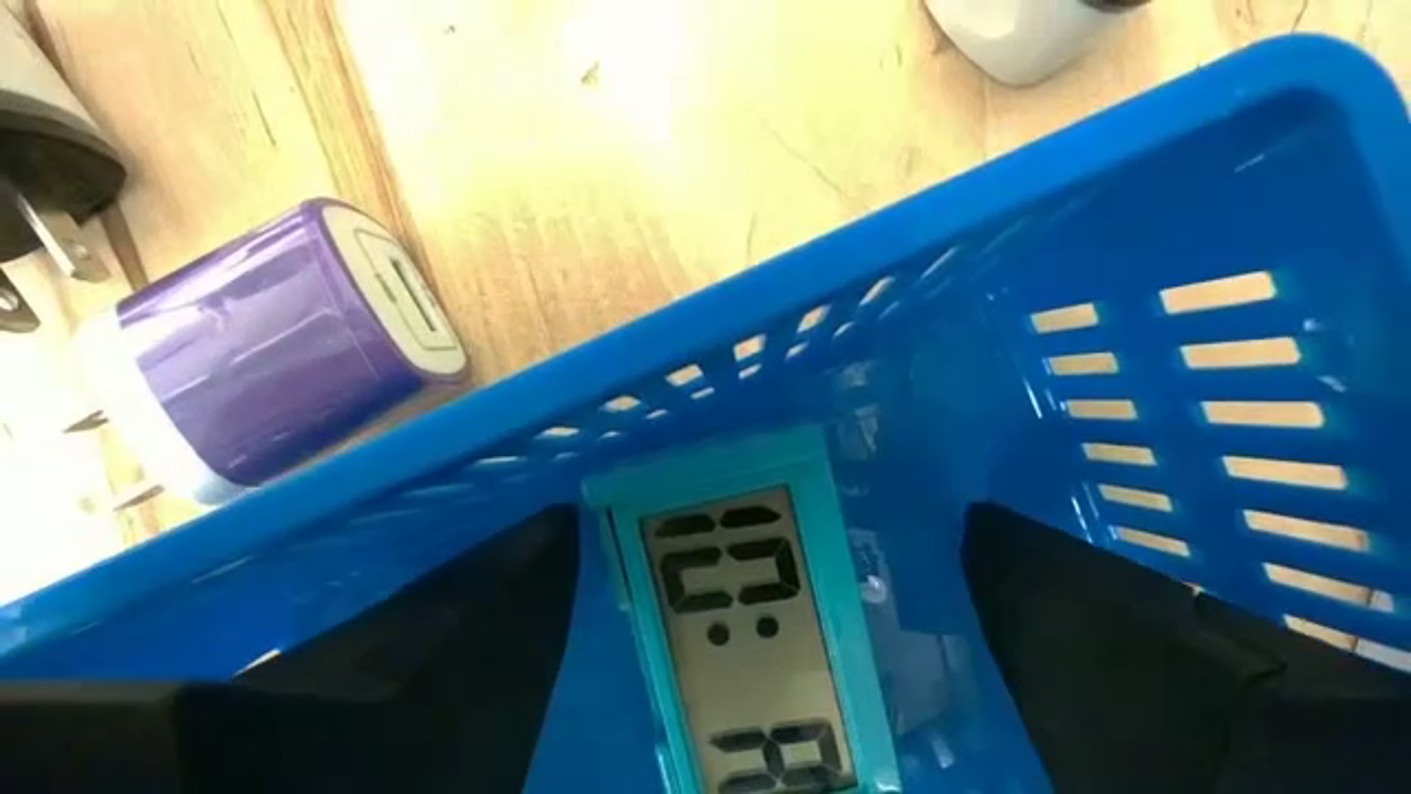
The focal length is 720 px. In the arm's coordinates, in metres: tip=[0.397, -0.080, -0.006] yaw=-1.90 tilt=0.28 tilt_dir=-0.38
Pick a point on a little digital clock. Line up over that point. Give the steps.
Little digital clock: pixel (739, 629)
Going straight down, the gripper lands at: (778, 527)
Gap right in the image ~ -0.006 m
Gap up in the image ~ -0.010 m
Image right, in the arm's axes = (cos(yaw), sin(yaw)) = (cos(-1.90), sin(-1.90)) = (-0.323, -0.946)
Image up, in the arm's axes = (-sin(yaw), cos(yaw)) = (0.946, -0.323)
Move = gap right * image right + gap up * image up = -0.006 * (-0.323, -0.946) + (-0.010) * (0.946, -0.323) = (-0.008, 0.009) m
Target = tip + move = (0.397, -0.080) + (-0.008, 0.009) = (0.389, -0.071) m
Length of the move = sqrt((-0.008)**2 + 0.009**2) = 0.012 m
Lined up before the move (within 0.02 m)? 0.012 < 0.02, so yes
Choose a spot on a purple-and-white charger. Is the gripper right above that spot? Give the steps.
Purple-and-white charger: pixel (278, 342)
Going straight down, the gripper lands at: (778, 527)
Gap right in the image ~ -0.061 m
Gap up in the image ~ 0.029 m
Image right, in the arm's axes = (cos(yaw), sin(yaw)) = (cos(-1.90), sin(-1.90)) = (-0.323, -0.946)
Image up, in the arm's axes = (-sin(yaw), cos(yaw)) = (0.946, -0.323)
Move = gap right * image right + gap up * image up = -0.061 * (-0.323, -0.946) + 0.029 * (0.946, -0.323) = (0.047, 0.048) m
Target = tip + move = (0.397, -0.080) + (0.047, 0.048) = (0.444, -0.032) m
Length of the move = sqrt(0.047**2 + 0.048**2) = 0.067 m
Lined up (within 0.02 m)? 0.067 >= 0.02, so no
